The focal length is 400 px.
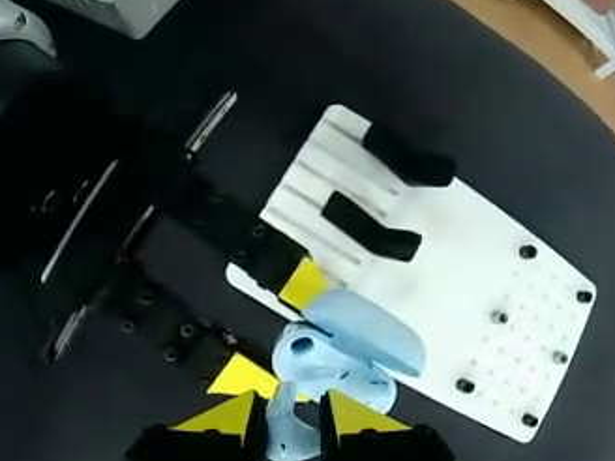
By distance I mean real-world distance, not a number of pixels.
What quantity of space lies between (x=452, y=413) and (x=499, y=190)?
0.620 ft

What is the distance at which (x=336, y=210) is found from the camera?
0.855ft

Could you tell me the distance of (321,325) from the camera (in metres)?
0.13

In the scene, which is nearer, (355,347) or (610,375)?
(355,347)

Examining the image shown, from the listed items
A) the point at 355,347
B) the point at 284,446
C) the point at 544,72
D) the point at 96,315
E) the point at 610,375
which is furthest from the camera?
the point at 544,72

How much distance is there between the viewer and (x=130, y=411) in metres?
0.26

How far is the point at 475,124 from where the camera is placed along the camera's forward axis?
317 mm

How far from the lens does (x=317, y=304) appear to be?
0.13 metres

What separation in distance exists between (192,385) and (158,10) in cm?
31.0

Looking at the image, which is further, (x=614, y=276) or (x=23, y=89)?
(x=614, y=276)

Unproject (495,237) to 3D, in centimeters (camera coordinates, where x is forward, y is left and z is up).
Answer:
(29.6, -15.2, -0.4)

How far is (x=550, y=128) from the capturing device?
0.33 meters

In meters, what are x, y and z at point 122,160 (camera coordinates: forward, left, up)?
(0.135, 0.069, 0.027)

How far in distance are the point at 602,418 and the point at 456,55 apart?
39.2 centimetres

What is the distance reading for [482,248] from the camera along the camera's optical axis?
293 mm

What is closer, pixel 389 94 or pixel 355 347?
pixel 355 347

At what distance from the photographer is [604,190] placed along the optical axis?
12.74 inches

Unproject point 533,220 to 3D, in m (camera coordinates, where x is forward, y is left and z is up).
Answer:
(0.309, -0.198, 0.011)

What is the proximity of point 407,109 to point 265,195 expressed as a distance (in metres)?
0.14

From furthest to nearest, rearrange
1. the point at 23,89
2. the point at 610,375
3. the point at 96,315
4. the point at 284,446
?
1. the point at 610,375
2. the point at 96,315
3. the point at 284,446
4. the point at 23,89

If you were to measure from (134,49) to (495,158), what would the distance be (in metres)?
0.33

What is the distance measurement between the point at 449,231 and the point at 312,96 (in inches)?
5.95

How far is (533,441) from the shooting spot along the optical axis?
27.8cm
